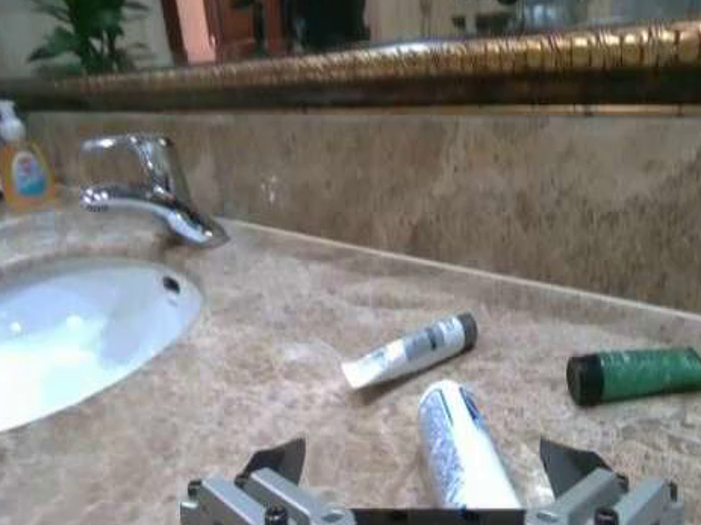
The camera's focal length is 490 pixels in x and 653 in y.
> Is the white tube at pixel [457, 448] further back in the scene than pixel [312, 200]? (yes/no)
No.
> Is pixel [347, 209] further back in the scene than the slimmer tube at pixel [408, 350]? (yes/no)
Yes.
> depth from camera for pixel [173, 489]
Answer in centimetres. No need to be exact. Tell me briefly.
The depth of pixel [173, 489] is 33 cm.
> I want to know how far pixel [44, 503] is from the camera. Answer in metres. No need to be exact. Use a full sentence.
From the viewpoint of this photo, pixel [44, 503] is 0.34 m away.
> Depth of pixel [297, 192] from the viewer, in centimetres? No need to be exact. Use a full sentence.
From where the picture was taken, pixel [297, 192] is about 69 cm away.
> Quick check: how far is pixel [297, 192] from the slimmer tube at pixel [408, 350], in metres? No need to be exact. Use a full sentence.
The estimated distance from the slimmer tube at pixel [408, 350] to pixel [297, 192] is 0.35 m.
